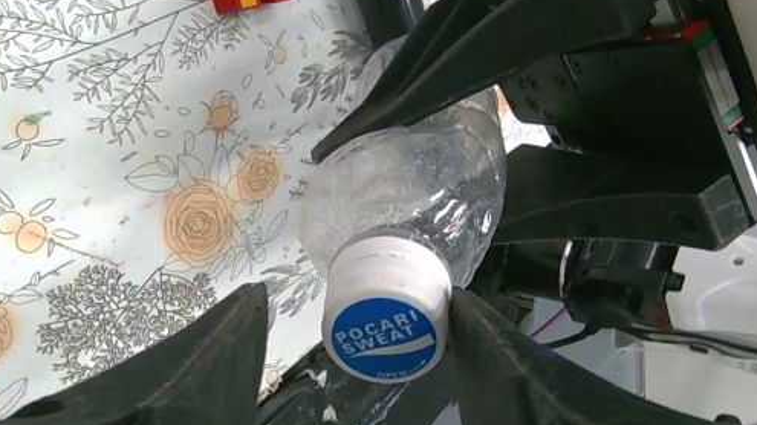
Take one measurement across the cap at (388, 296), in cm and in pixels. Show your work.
Real span ≈ 3.5 cm
Edges: (378, 382), (395, 236)
Apparent span = √((395 − 378)² + (382 − 236)²) = 147 px
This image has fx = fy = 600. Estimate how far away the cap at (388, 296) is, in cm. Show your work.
Distance from the camera = focal length × real span ÷ apparent span = 600 × 3.5 ÷ 147 = 14.3 cm
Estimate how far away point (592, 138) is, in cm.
20.6
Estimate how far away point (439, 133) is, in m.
0.179
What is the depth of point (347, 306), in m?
0.134
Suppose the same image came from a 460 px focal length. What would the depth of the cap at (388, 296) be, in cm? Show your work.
Distance from the camera = focal length × real span ÷ apparent span = 460 × 3.5 ÷ 147 = 11.0 cm
